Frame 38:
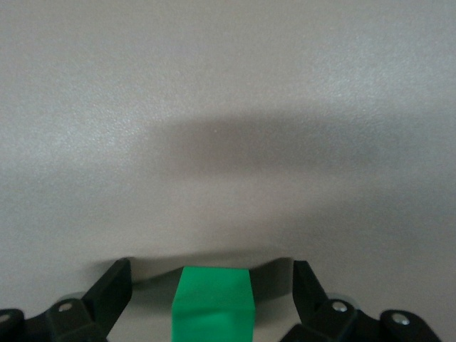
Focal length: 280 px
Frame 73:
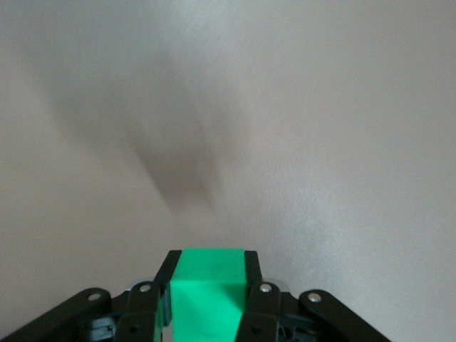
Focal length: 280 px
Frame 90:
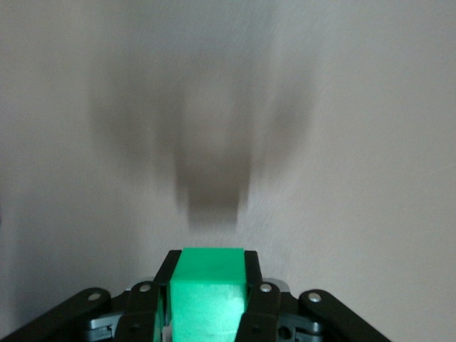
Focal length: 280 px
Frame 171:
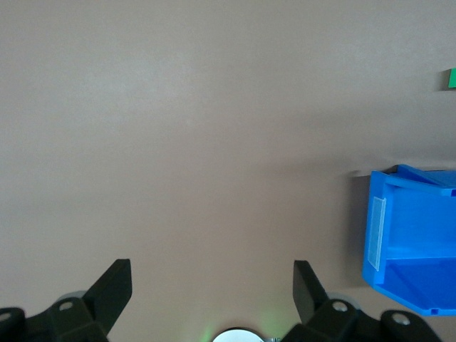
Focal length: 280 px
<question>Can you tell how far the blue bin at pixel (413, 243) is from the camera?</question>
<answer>627 millimeters.</answer>
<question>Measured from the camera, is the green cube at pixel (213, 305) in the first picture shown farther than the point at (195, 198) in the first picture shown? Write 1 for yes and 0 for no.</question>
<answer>0</answer>
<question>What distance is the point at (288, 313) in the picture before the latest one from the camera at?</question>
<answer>108 millimeters.</answer>
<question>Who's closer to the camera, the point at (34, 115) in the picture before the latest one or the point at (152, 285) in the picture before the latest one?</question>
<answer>The point at (152, 285) in the picture before the latest one.</answer>
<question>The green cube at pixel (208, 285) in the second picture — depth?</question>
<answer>122 millimeters.</answer>
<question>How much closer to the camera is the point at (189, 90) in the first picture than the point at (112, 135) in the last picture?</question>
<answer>441 millimeters.</answer>
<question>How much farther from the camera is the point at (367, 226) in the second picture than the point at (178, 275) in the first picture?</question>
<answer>81 millimeters.</answer>
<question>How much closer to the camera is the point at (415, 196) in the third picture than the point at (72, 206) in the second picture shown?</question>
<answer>39 millimeters.</answer>
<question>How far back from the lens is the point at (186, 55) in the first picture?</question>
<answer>140 millimeters.</answer>
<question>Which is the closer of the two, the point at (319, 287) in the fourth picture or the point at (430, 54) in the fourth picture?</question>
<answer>The point at (319, 287) in the fourth picture.</answer>
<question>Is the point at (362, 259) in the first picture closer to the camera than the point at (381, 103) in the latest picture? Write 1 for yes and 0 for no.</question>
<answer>1</answer>
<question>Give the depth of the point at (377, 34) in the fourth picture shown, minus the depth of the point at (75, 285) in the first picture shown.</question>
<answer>379 millimeters.</answer>
